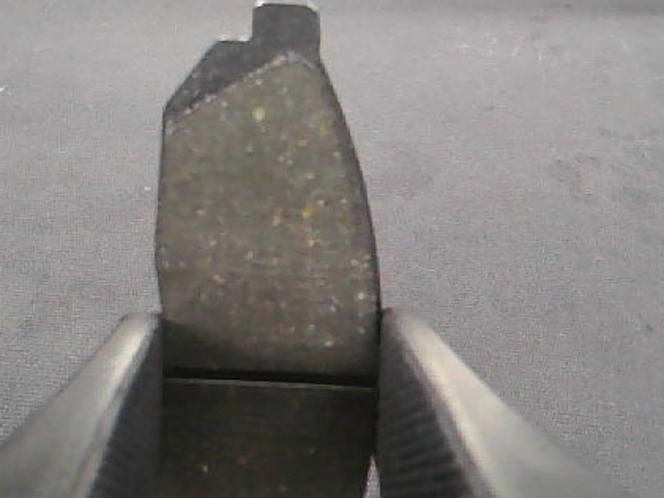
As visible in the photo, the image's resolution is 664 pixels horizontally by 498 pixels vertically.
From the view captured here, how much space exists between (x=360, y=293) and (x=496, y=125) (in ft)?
1.493

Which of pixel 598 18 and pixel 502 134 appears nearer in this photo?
pixel 502 134

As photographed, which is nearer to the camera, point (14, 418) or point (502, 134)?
point (14, 418)

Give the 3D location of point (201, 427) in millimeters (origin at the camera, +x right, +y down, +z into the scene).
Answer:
(-20, 28, 123)

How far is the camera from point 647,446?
373 millimetres

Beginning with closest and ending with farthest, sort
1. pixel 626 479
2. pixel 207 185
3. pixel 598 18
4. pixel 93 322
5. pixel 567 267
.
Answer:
pixel 207 185 < pixel 626 479 < pixel 93 322 < pixel 567 267 < pixel 598 18

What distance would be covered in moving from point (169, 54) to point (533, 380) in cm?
39.1

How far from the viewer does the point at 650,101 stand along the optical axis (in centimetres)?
57.6

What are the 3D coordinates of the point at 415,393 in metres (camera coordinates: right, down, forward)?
(0.011, 0.018, 0.104)

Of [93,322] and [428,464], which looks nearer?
[428,464]

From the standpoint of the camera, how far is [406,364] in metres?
0.109

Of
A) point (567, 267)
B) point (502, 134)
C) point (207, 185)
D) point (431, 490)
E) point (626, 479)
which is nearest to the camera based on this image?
point (431, 490)

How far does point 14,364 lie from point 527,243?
29.0 centimetres

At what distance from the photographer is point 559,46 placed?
2.083 ft

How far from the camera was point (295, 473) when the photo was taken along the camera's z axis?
126mm

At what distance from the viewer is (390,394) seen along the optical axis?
117 mm

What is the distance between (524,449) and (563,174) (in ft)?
1.479

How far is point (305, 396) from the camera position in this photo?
123mm

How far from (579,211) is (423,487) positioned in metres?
0.415

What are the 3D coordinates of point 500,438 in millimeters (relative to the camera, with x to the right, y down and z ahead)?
(18, 20, 89)

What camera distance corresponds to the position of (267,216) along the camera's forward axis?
121 mm

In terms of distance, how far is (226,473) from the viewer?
0.125 metres

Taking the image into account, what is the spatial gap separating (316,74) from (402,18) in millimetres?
578
